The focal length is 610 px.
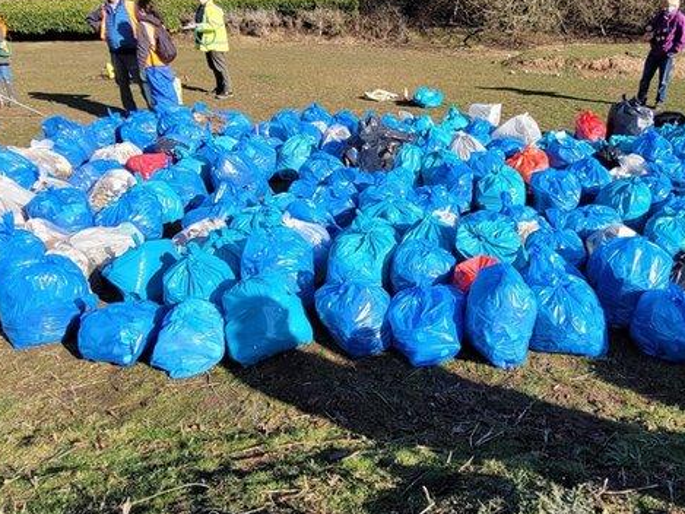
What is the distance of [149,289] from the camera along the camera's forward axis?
424 centimetres

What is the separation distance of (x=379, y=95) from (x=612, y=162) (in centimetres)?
576

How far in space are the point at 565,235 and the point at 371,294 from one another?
153 cm

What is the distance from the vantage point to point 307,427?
302cm

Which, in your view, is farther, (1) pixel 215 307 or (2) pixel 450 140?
(2) pixel 450 140

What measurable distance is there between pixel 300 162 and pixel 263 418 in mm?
3665

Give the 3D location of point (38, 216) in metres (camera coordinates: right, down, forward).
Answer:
(-2.33, -0.31, 5.24)

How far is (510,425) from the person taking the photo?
9.28 feet

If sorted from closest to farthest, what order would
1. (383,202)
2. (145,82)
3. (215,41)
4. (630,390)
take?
(630,390)
(383,202)
(145,82)
(215,41)

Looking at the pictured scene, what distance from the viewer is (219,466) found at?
2.72m

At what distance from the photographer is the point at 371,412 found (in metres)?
3.11

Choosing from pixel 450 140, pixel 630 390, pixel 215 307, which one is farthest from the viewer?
pixel 450 140

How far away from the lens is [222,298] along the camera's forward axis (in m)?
3.68

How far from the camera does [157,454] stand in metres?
2.91

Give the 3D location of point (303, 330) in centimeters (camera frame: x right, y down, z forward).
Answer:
(-21, 44, 368)

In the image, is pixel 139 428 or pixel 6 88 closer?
pixel 139 428

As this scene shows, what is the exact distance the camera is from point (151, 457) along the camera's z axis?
113 inches

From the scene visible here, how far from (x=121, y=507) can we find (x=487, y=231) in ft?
8.97

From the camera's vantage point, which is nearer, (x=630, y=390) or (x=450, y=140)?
(x=630, y=390)

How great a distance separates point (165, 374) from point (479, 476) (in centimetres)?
200

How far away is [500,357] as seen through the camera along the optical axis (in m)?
3.30

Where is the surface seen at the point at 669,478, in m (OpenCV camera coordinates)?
(1.24, 0.84, 2.12)

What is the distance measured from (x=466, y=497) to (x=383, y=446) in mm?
648
